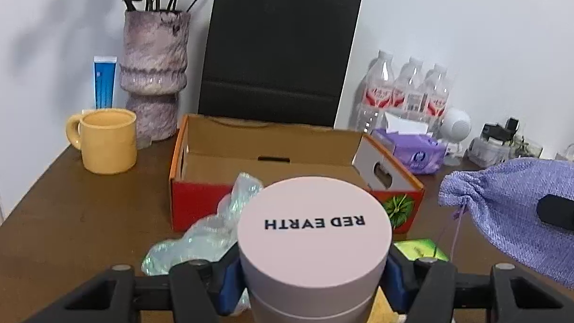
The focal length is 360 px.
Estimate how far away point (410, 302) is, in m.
0.102
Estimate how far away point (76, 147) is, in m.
0.501
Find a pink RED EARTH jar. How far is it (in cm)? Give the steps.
Location: (313, 242)
Endpoints: (240, 259), (386, 259)
Size in the image = 386 - 240 = 146 px
Physical size: about 4.6 cm
Distance from the camera = focal length * physical size / size in the image = 360 * 4.6 / 146 = 11.3 cm
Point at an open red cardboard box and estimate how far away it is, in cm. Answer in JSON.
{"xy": [269, 147], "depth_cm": 62.2}
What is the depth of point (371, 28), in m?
0.728
